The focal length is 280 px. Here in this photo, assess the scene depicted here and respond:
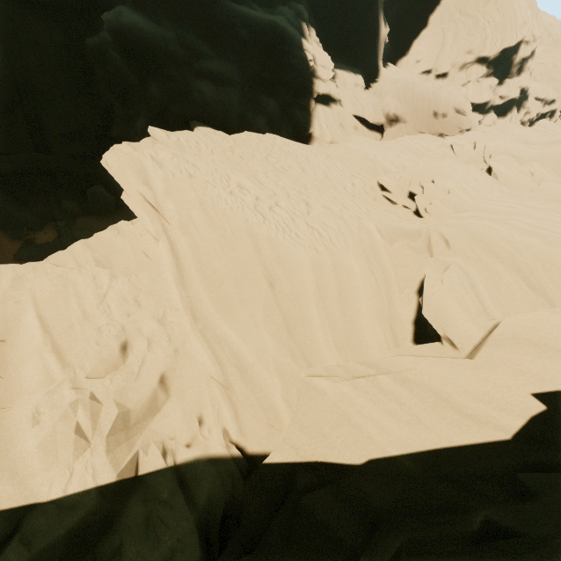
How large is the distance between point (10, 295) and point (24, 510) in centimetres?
475

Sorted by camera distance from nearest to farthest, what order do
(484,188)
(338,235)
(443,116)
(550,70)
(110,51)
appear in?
(338,235) → (484,188) → (110,51) → (443,116) → (550,70)

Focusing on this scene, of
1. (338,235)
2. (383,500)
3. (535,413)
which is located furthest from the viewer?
(338,235)

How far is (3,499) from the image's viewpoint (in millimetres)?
4070

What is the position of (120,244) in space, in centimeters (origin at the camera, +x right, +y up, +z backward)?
(-562, 125, -985)

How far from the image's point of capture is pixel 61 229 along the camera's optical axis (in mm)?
17217

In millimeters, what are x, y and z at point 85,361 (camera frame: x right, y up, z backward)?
(-3675, -1535, -5308)

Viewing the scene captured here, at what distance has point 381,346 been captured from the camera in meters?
8.26

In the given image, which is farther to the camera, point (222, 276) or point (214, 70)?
point (214, 70)

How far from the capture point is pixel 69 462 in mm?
4531

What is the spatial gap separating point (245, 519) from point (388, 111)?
3126cm

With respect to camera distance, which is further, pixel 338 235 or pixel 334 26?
pixel 334 26

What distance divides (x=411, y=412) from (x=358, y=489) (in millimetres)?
1490

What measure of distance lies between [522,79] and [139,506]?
58.7 meters

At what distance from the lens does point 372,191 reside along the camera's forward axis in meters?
13.6

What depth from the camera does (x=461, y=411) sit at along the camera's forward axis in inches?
180

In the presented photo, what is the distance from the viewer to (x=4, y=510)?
13.3 feet

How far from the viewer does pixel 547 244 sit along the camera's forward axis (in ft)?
23.9

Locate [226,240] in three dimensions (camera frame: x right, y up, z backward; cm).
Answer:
(-140, 103, -726)

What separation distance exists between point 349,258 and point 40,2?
20247 millimetres

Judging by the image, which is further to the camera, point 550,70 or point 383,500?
point 550,70

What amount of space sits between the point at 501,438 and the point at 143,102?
19.2 meters

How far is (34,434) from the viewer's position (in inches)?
173
